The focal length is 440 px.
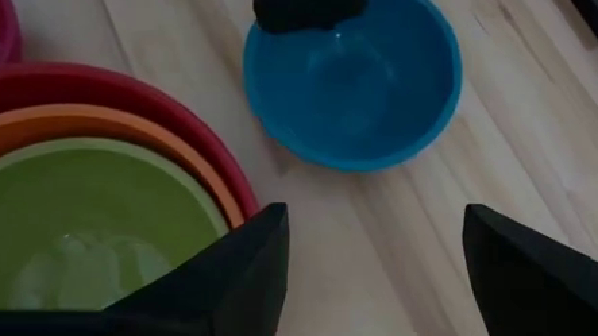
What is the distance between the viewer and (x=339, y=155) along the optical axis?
31.1 centimetres

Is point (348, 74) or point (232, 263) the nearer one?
point (232, 263)

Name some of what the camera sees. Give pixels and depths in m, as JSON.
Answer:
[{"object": "blue bowl", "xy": [351, 82], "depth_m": 0.367}]

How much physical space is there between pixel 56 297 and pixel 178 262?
8.7 centimetres

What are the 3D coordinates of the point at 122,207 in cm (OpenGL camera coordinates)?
(-11.9, -2.6, -30.9)

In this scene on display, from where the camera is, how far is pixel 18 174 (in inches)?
11.05

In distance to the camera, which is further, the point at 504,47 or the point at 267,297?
the point at 504,47

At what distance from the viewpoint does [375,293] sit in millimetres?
339

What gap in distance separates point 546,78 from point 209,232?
316 mm

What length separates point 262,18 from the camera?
23.7 cm

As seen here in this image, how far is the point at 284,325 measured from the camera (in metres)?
0.34

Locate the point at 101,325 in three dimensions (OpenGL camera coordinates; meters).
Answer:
(-0.016, -0.013, -0.038)

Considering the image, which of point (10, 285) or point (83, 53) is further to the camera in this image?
point (83, 53)

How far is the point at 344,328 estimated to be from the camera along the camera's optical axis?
33.5 centimetres

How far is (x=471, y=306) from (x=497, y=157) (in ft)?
0.41

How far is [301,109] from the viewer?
0.35 meters

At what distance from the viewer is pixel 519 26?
0.38 metres

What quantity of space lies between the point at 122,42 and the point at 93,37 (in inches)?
1.00
